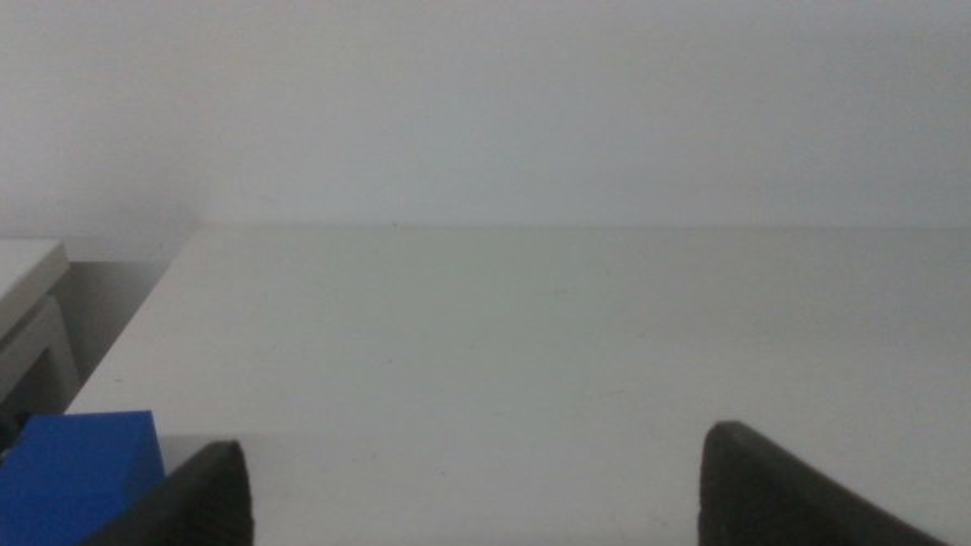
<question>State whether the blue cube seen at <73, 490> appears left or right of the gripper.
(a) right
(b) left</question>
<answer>(b) left</answer>
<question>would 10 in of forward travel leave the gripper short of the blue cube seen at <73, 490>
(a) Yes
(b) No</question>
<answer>(b) No</answer>
